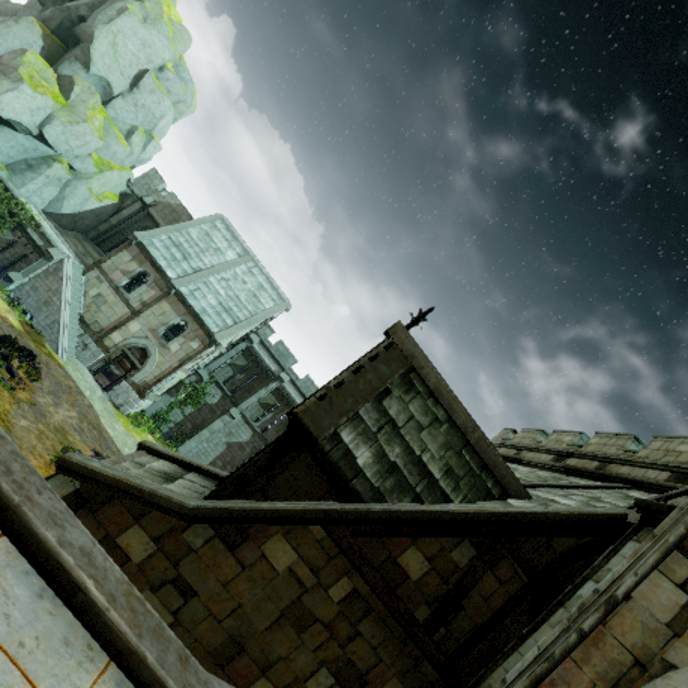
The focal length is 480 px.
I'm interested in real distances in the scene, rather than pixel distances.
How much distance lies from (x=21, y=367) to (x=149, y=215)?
62.0ft

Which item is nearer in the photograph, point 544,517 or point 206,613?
point 206,613

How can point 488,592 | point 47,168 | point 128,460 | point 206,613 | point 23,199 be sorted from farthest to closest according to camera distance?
point 47,168, point 23,199, point 128,460, point 488,592, point 206,613

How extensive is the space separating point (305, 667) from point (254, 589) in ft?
5.41

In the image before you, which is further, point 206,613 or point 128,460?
point 128,460

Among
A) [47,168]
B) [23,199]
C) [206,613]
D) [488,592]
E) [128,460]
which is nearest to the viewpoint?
[206,613]

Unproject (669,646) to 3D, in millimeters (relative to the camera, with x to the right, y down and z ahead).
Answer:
(3177, 2961, 4186)

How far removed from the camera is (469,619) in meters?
8.36

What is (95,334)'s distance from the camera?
105ft

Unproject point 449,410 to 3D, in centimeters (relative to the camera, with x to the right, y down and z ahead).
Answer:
(244, 157, 1071)

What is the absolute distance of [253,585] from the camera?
803 centimetres

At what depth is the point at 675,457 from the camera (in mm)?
12850

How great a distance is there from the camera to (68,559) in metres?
3.87

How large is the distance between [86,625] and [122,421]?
29.3m

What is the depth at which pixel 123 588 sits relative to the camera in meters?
4.23

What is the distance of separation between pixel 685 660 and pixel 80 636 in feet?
17.3

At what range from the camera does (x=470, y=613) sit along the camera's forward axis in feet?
27.5

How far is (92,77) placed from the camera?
115 feet

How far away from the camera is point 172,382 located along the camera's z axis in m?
34.7

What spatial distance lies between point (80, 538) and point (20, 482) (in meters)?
0.67

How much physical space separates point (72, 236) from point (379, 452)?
33.1 metres

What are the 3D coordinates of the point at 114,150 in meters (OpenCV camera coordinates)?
(-15.74, -13.12, 36.38)

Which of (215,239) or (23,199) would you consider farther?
(215,239)
